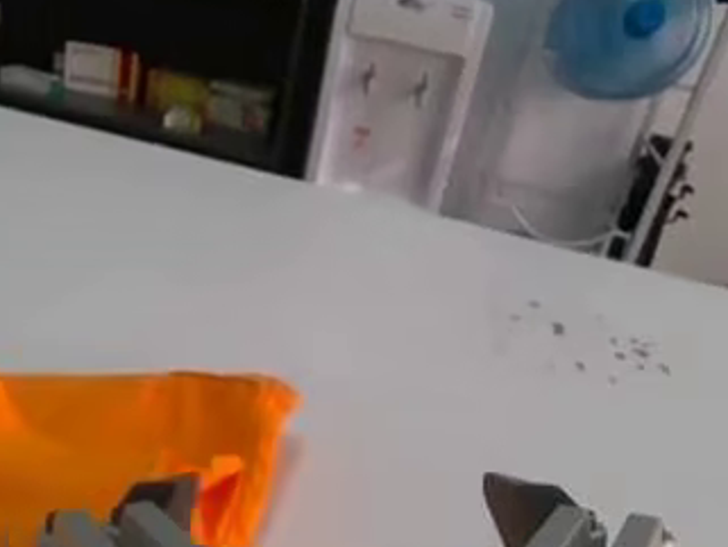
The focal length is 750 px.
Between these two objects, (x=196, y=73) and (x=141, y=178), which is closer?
(x=141, y=178)

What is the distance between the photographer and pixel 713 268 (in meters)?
1.998

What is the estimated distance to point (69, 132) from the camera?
2.095 feet

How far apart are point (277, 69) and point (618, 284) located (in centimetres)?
141.4

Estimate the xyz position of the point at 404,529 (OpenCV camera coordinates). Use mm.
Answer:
(17, 110, 320)

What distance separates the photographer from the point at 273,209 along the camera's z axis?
1.907ft

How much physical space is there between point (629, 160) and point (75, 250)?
1.649 m

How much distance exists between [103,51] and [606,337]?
1623mm

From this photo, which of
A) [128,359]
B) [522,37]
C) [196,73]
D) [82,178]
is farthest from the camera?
[196,73]

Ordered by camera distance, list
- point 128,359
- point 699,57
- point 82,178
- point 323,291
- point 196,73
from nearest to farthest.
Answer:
point 128,359, point 323,291, point 82,178, point 699,57, point 196,73

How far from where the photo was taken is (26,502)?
0.272 meters

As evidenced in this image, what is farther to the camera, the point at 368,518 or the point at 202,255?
the point at 202,255

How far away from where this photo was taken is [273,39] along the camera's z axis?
72.21 inches

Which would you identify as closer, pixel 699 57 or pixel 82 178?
pixel 82 178

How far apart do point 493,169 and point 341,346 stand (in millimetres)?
1391

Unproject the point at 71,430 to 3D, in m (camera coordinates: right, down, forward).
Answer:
(-0.128, 0.068, 0.315)

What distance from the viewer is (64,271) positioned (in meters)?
0.438

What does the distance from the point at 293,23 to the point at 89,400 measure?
1.618 m

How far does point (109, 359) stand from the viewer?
0.374 m

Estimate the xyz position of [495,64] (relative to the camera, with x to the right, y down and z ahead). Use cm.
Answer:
(28.2, -45.2, 169.1)

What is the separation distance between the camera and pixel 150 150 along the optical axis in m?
0.641

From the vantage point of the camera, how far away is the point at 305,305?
46.6 cm

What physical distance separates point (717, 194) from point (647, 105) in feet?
0.982
